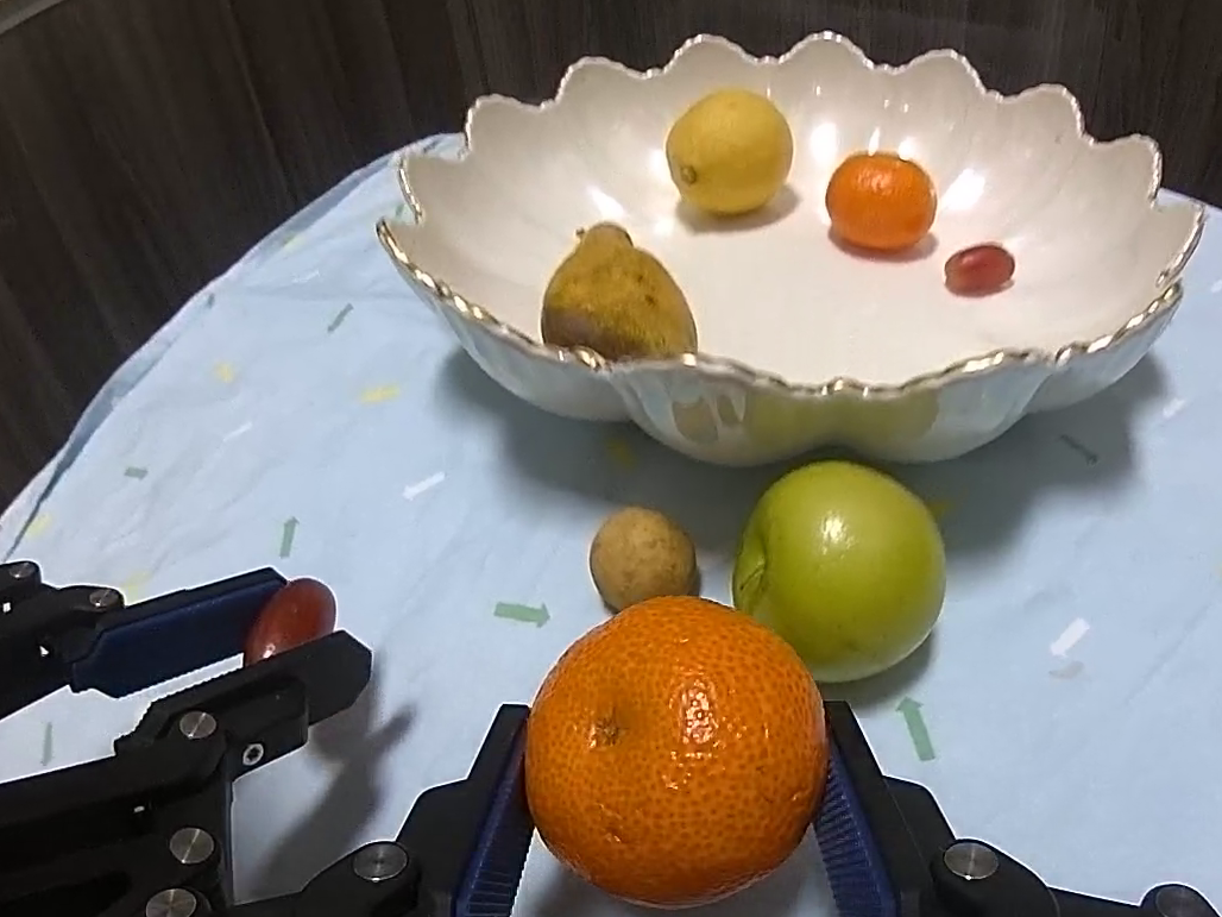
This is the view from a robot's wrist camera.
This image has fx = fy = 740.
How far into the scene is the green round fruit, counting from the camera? Looks like 5.5 in.
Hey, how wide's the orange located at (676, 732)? The orange located at (676, 732): about 1.7 in.
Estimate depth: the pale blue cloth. It's 7.1 in away.
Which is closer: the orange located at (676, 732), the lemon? The orange is closer to the camera.
